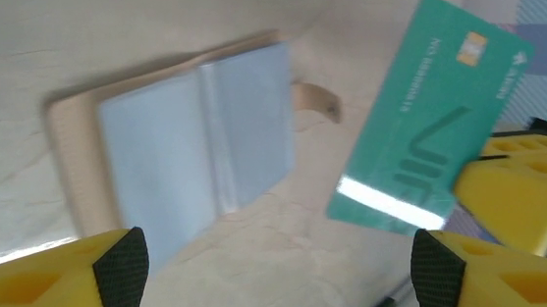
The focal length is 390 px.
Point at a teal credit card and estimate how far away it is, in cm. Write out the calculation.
Position in the image: (457, 68)
Edges: (385, 229), (480, 18)
Apparent span = sqrt((480 - 385)^2 + (229 - 18)^2) = 231 px
Physical span: about 8.5 cm
Distance from the camera = focal length * physical span / apparent span = 390 * 8.5 / 231 = 14.4 cm
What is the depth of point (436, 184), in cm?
14.8
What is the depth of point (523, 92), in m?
0.661
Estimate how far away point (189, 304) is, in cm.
23.3
